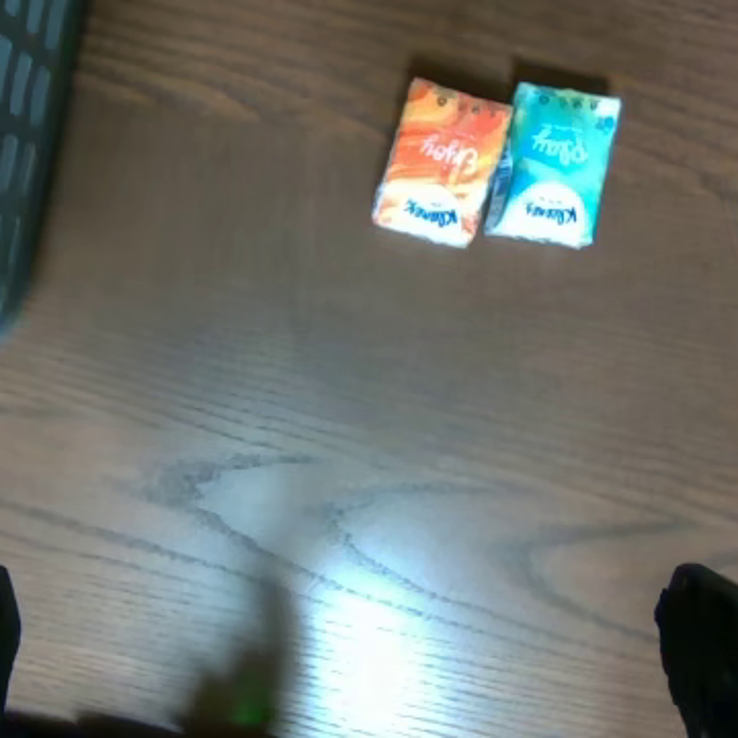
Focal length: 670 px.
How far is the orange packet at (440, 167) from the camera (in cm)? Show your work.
True size ~ 7.2 cm
Opposite edges: (419, 236), (463, 95)
Apparent size = sqrt((463 - 419)**2 + (236 - 95)**2) = 148 px
Distance from the camera = focal length * true size / apparent size = 670 * 7.2 / 148 = 32.6 cm
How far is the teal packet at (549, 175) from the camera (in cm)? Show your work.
True size ~ 7.3 cm
Opposite edges: (537, 240), (567, 91)
Apparent size = sqrt((567 - 537)**2 + (240 - 91)**2) = 152 px
Distance from the camera = focal length * true size / apparent size = 670 * 7.3 / 152 = 32.2 cm
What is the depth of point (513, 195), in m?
0.33
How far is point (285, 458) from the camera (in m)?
0.39
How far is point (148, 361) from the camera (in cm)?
38.5
